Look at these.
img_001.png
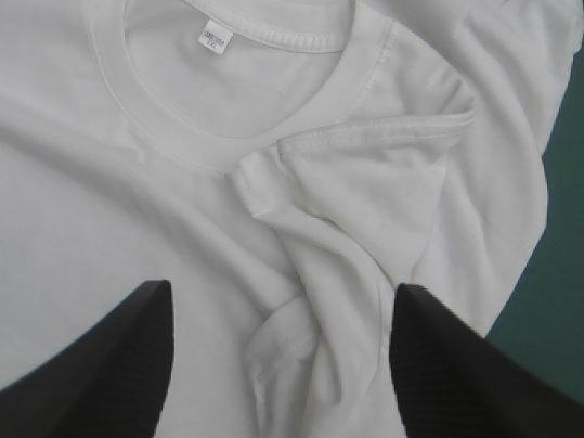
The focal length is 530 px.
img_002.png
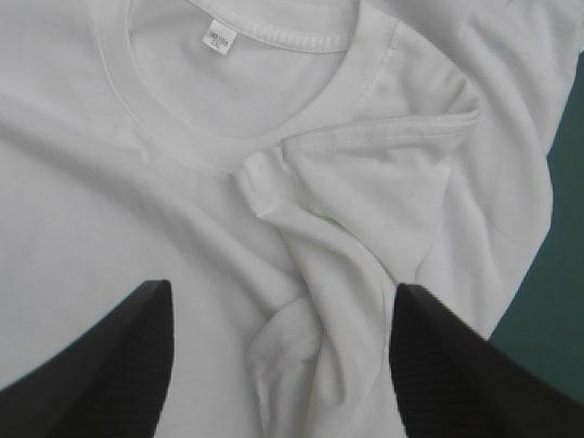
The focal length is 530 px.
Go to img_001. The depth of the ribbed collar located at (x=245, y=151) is 309 millimeters.
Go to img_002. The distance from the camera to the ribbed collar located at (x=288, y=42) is 304 millimeters.
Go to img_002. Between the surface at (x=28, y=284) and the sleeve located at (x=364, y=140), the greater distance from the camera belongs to the surface at (x=28, y=284).
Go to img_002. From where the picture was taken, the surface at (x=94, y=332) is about 95 millimeters away.
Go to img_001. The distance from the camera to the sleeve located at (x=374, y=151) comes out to 279 millimeters.
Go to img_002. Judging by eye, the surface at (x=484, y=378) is 84 millimeters from the camera.
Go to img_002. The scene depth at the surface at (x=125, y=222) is 317 millimeters.
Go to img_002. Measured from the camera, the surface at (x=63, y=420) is 69 millimeters away.
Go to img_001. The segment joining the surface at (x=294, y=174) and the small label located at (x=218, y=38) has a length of 93 millimeters.
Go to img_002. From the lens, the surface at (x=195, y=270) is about 314 millimeters away.
